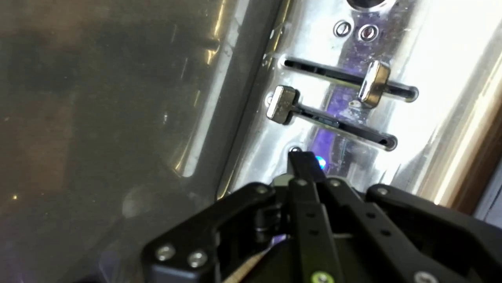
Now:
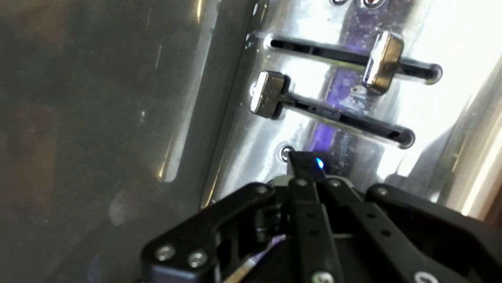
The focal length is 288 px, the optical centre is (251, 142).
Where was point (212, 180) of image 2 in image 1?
[228, 175]
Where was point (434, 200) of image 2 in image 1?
[411, 192]
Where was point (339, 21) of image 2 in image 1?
[340, 49]
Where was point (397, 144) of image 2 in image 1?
[383, 147]
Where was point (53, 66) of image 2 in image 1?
[107, 74]
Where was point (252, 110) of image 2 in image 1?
[269, 116]
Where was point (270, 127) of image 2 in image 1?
[281, 131]
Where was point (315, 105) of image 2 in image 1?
[319, 114]
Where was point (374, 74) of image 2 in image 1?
[367, 92]
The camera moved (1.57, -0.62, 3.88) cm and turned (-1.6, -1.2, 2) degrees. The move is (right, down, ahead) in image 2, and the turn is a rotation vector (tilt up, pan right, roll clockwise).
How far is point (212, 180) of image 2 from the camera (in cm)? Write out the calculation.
Same point in image 1: (228, 175)
Lens distortion: small
Corrected for the turn = (228, 175) rotated by (1.6, 1.2, -2) degrees = (235, 168)
Parallax in x = 235 - 212 = 23 px
Pixels from centre = 235 - 251 = -16 px
Depth = (focal length * move right - pixels from centre * move ahead) / parallax = (288 * 1.57 - (-16) * 3.88) / 23 = (452.16 - (-62.08)) / 23 = 514.24 / 23 = 22.4 cm
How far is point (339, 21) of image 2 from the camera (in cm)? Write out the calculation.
Same point in image 1: (340, 49)
Lens distortion: small
Corrected for the turn = (340, 49) rotated by (1.6, 1.2, -2) degrees = (344, 36)
Parallax in y = 36 - 21 = 15 px
Pixels from centre = 36 - 142 = -106 px
Depth = (focal length * move down - pixels from centre * move ahead) / parallax = (288 * (-0.62) - (-106) * 3.88) / 15 = (-178.56 - (-411.28)) / 15 = 232.72 / 15 = 15.5 cm
